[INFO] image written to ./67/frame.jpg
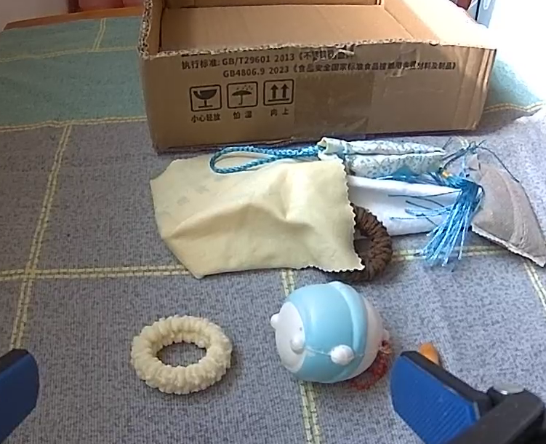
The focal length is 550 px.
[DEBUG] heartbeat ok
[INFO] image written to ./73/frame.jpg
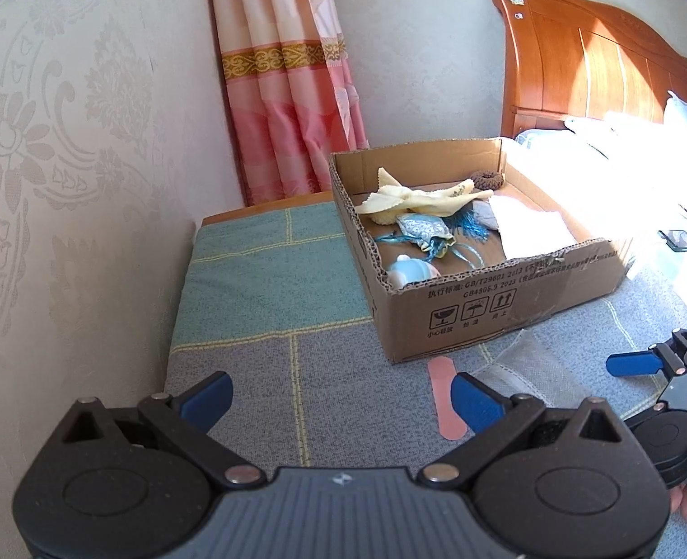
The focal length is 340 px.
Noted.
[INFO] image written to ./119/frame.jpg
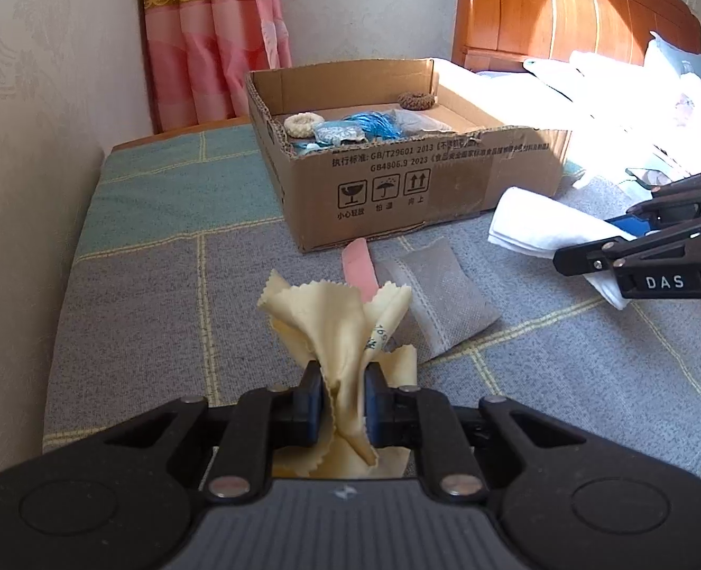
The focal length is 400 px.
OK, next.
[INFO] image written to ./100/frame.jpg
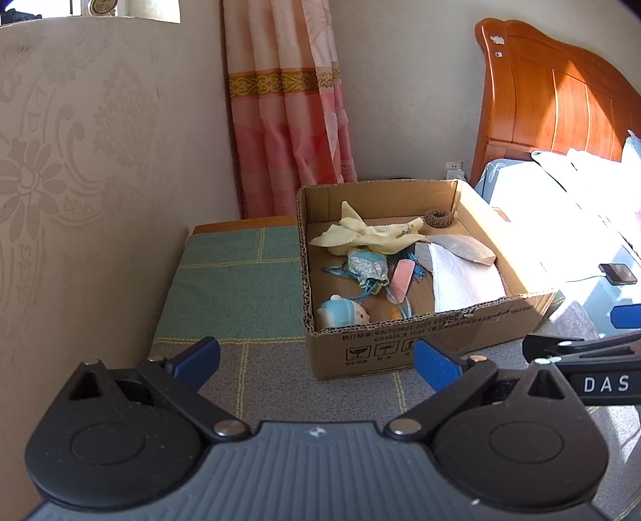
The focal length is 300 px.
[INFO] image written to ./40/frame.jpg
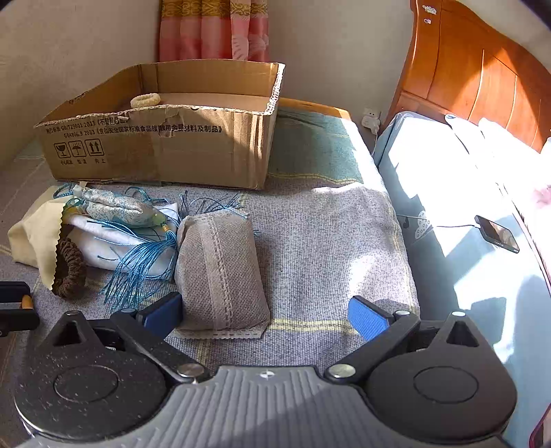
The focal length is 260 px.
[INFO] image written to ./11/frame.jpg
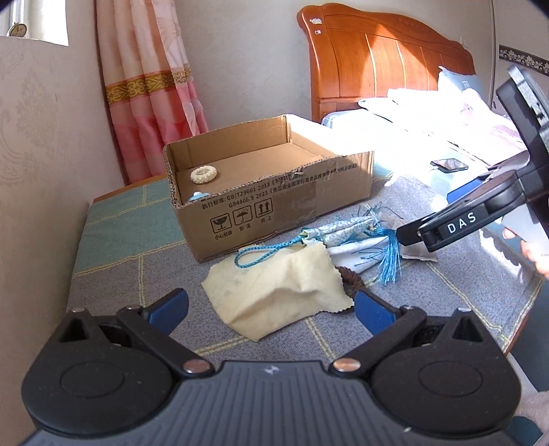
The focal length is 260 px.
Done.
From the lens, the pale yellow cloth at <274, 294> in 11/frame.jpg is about 8.0 in away.
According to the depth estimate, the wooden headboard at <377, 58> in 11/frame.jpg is 42.9 in from the camera.
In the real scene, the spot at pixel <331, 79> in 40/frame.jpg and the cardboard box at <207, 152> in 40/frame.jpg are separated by 43.1 in, point to point.
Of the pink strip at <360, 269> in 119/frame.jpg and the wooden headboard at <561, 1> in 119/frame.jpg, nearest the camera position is the pink strip.
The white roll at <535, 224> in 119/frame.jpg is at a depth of 8.7 in.
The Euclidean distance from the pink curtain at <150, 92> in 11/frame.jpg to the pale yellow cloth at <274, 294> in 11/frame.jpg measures 30.3 in.
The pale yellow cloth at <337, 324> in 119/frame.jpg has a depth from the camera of 5.8 in.
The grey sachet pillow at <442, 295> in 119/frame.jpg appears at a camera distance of 8.9 in.
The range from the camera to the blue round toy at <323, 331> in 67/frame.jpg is 8.8 in.
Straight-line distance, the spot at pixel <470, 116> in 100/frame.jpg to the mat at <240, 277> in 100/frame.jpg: 48.2 in.
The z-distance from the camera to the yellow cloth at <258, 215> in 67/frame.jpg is 11.4 in.
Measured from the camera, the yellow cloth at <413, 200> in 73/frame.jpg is 12.3 in away.
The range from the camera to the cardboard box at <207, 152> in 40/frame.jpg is 7.7 in.
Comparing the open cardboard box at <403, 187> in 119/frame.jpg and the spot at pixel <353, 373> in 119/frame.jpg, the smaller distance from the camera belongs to the spot at pixel <353, 373> in 119/frame.jpg.
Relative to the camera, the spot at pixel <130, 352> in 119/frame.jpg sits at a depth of 8.3 in.
